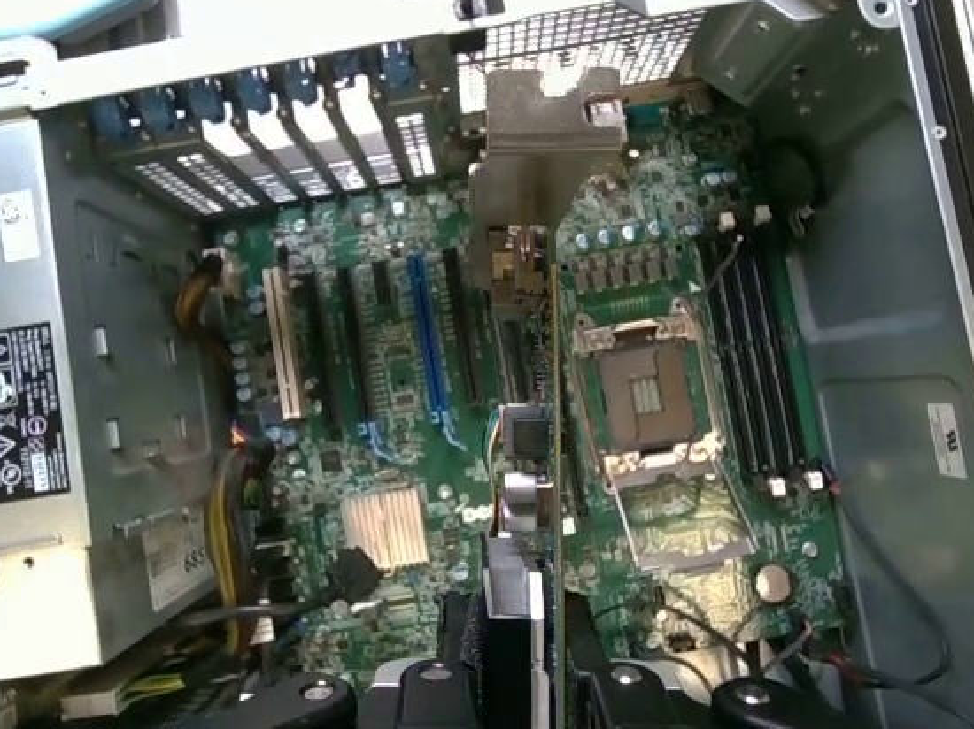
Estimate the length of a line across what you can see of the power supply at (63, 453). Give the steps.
Actual size ≈ 20.6 cm
Endpoints: (17, 121), (93, 664)
Apparent size = √((93 - 17)² + (664 - 121)²) = 548 px
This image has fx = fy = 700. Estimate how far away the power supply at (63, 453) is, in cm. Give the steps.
Depth = focal length × actual size / apparent size = 700 × 20.6 / 548 = 26.3 cm
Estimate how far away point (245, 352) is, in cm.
40.2
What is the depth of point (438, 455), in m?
0.397
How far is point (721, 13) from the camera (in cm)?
29.3
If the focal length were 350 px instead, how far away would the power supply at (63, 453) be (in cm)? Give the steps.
Depth = focal length × actual size / apparent size = 350 × 20.6 / 548 = 13.2 cm
